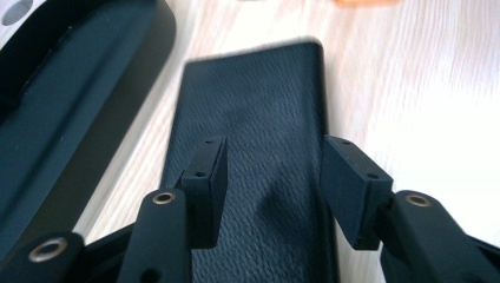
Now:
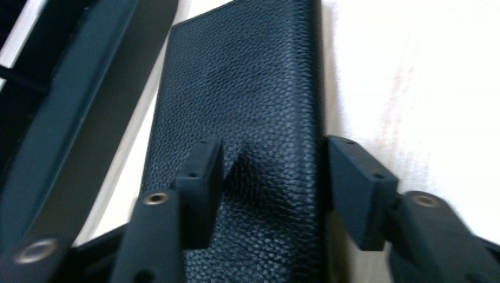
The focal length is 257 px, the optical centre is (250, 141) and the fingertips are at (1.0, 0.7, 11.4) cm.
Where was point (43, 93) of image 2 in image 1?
[10, 107]
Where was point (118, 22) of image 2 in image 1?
[109, 45]
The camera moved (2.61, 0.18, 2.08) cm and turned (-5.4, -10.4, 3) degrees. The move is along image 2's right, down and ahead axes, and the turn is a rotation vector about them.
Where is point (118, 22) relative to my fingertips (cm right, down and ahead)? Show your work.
In image 1: (109, 45)
Lens distortion: small
Corrected for the turn = (109, 45) rotated by (5.4, 10.4, -3) degrees = (156, 31)
Parallax in x = 156 - 118 = 38 px
Pixels from centre = 156 - 250 = -94 px
Depth = (focal length · move right - pixels from centre · move ahead) / parallax = (257 · 2.61 - (-94) · 2.08) / 38 = (670.77 - (-195.52)) / 38 = 866.29 / 38 = 22.8 cm
Right of the camera ≈ -11.8 cm
Down from the camera ≈ -10.7 cm
Offset = (right, down, depth) - fingertips = (-11.8, -10.7, 22.8) - (1.0, 0.7, 11.4) = (-12.8, -11.4, 11.4) cm
Is that point where the fingertips would close? no
